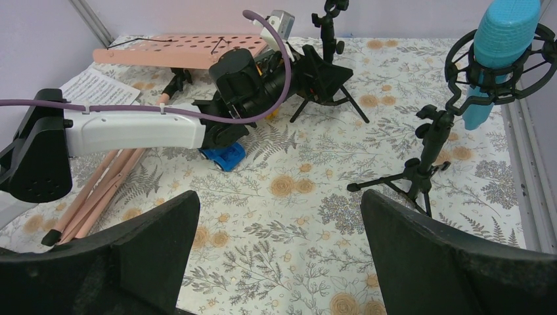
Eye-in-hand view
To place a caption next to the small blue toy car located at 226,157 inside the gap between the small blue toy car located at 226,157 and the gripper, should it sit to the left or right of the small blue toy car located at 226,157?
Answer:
right
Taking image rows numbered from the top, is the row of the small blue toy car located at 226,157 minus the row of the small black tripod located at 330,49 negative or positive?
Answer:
positive
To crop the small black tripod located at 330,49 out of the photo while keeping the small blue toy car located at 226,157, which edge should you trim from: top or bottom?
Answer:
top
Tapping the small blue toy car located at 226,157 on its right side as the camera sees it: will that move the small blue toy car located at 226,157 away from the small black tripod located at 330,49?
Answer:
yes
